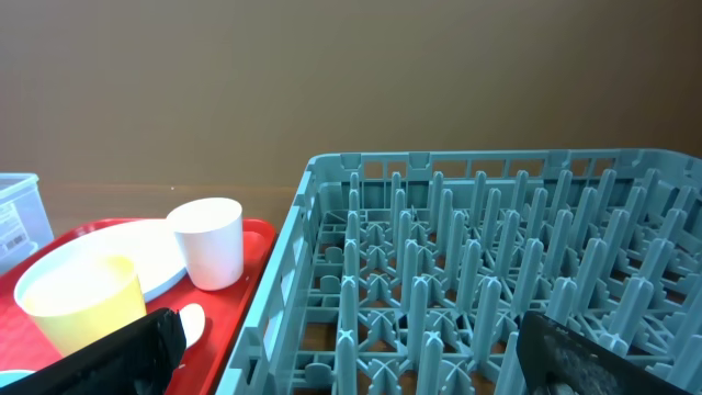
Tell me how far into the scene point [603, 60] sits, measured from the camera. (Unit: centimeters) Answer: 52.1 centimeters
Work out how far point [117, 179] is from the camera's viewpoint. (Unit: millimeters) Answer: 678 millimeters
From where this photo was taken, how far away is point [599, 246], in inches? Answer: 12.3 inches
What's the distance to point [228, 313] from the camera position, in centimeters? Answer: 35.4 centimeters
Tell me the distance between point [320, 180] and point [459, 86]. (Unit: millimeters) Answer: 266 millimeters
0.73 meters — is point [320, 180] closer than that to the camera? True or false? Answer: true
